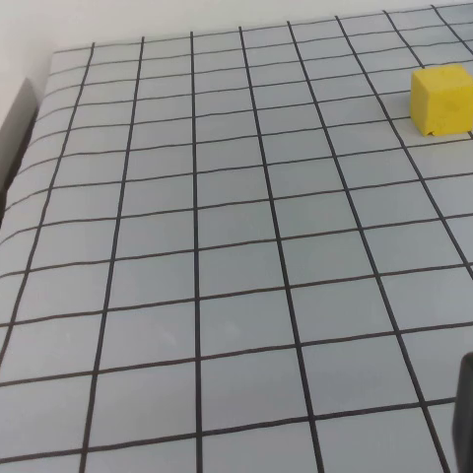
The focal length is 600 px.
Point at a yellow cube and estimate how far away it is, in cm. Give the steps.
Location: (444, 93)
Edge pixels: (444, 66), (444, 134)
Size in pixels = 134 - 66 = 68 px
Actual size ≈ 4.8 cm
Distance from the camera = focal length × actual size / size in pixels = 600 × 4.8 / 68 = 42.4 cm
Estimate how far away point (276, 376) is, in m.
0.278
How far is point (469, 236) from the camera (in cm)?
34.6
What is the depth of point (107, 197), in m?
0.400
